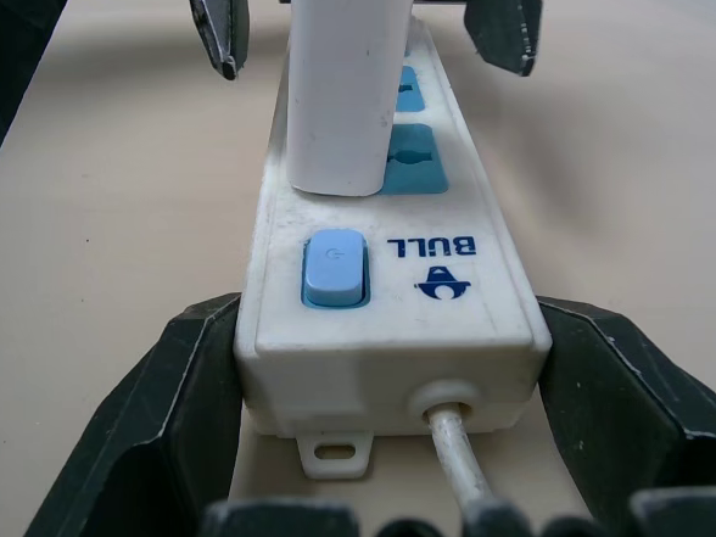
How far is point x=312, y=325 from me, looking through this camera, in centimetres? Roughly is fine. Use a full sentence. The distance between the lens and point x=312, y=325 is 8 cm.
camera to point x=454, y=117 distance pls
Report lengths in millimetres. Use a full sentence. Point x=454, y=117 appears at a camera distance of 129 mm.
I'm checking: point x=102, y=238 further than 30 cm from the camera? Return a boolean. False
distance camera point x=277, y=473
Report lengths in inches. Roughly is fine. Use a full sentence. The depth of point x=277, y=473 is 4 in.
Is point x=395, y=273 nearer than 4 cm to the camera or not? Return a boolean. False
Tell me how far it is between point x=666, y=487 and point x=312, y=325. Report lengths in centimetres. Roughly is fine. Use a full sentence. The Euclidean distance from point x=666, y=487 to point x=312, y=325 measures 5 cm.
